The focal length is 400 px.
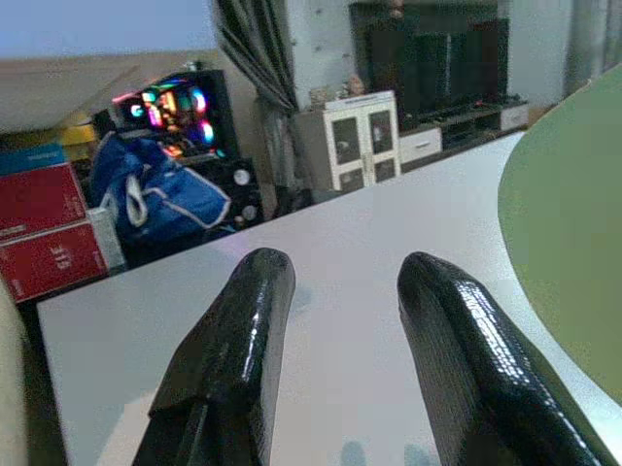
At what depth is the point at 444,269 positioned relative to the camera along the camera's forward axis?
0.08m

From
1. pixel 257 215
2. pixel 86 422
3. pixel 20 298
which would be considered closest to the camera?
pixel 86 422

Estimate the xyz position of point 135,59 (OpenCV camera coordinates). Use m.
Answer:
(-0.099, -0.095, 0.216)

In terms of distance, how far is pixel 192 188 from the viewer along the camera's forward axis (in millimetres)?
872

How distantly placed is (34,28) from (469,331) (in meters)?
0.21

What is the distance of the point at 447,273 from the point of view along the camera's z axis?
80mm

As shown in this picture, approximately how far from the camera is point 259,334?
0.07 meters

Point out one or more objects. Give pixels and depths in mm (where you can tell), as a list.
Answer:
- plate [573, 244]
- blue bag [156, 199]: 795 mm
- white cabinet [364, 141]

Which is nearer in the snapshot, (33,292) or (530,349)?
(530,349)

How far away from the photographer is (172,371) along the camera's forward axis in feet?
0.21

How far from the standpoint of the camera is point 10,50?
17.1 centimetres

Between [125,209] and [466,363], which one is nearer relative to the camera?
[466,363]

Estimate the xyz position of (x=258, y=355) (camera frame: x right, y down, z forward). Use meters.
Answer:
(-0.009, 0.020, 0.063)

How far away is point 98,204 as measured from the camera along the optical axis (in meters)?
0.76

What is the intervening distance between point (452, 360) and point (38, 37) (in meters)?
0.21

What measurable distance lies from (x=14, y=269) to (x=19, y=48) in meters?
0.62

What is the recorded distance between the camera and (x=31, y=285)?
66.3 cm

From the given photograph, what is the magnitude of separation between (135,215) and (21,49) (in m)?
0.63
